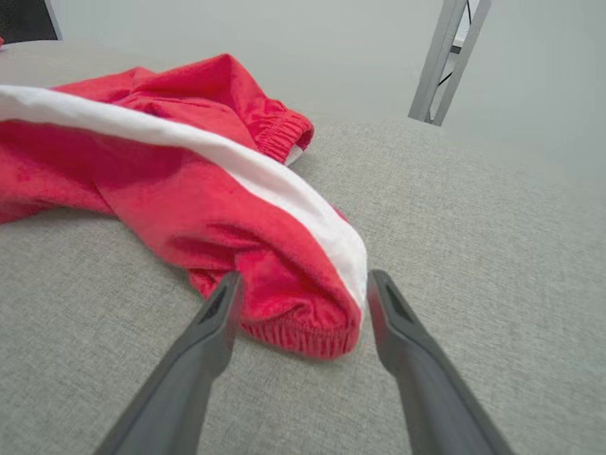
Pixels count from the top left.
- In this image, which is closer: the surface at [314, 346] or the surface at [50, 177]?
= surface at [314, 346]
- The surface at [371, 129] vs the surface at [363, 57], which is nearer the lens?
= surface at [371, 129]
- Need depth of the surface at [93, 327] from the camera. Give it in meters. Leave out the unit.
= 0.127
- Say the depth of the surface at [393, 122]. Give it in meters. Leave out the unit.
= 0.323
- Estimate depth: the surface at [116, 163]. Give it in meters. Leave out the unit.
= 0.153
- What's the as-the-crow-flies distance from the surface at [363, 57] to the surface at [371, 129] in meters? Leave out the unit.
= 0.382
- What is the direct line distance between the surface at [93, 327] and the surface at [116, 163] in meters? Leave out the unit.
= 0.078
